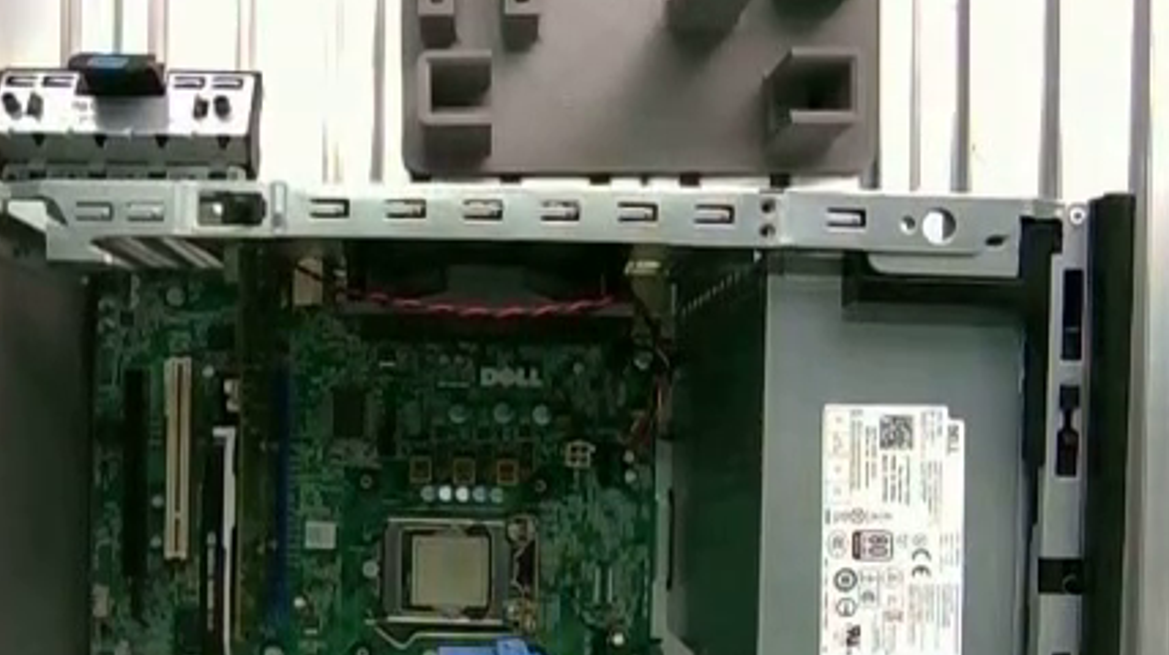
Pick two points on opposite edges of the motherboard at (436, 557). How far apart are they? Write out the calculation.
Physical size ≈ 24.3 cm
Edge pixels: (93, 553), (653, 561)
Size in pixels = √((653 − 93)² + (561 − 553)²) = 560 px
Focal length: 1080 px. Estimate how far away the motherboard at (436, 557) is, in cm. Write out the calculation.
Depth = focal length × physical size ÷ size in pixels = 1080 × 24.3 ÷ 560 = 46.9 cm
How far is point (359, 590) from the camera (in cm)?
46.6
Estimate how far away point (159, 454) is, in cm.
46.5
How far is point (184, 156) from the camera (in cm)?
35.4
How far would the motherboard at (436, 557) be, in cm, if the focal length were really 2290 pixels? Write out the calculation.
Depth = focal length × physical size ÷ size in pixels = 2290 × 24.3 ÷ 560 = 99.4 cm
